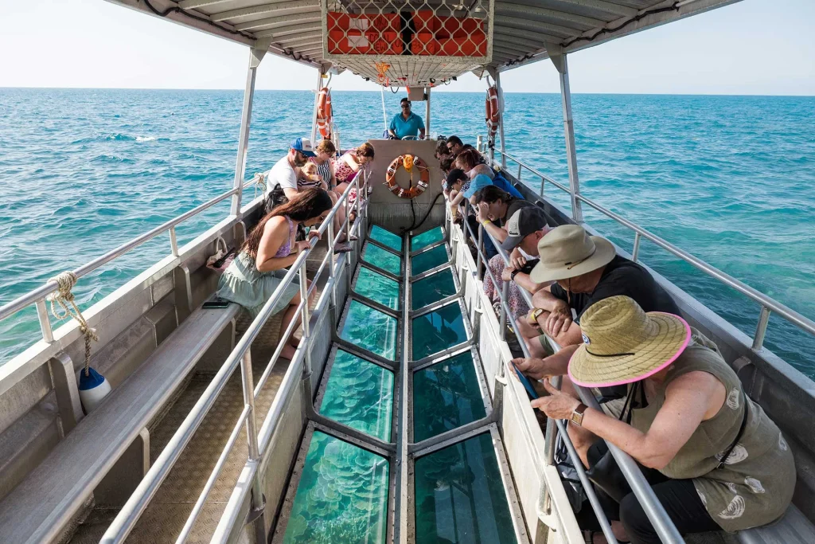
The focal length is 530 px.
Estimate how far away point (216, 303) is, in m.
3.872
